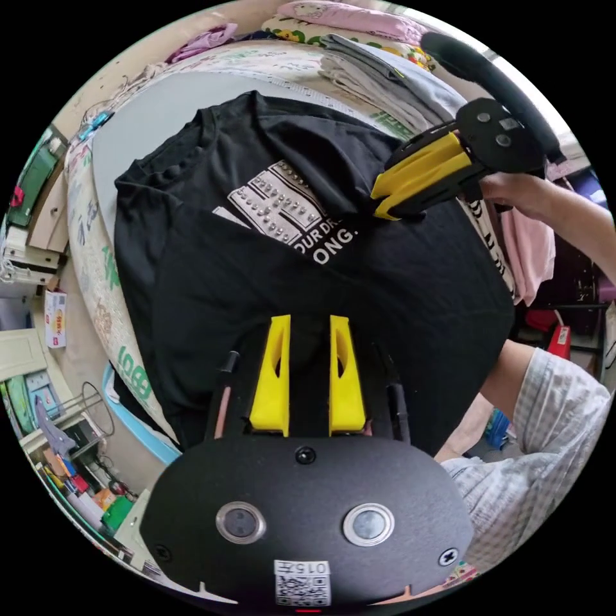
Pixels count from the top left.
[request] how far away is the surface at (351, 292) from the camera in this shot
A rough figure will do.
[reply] approximately 212 millimeters
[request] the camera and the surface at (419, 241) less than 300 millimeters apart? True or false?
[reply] true
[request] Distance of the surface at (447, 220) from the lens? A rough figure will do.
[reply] approximately 228 millimeters
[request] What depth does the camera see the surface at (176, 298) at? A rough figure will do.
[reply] approximately 182 millimeters
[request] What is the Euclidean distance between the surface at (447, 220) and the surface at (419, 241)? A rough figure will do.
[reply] approximately 94 millimeters
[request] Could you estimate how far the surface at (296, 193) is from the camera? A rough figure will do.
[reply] approximately 202 millimeters
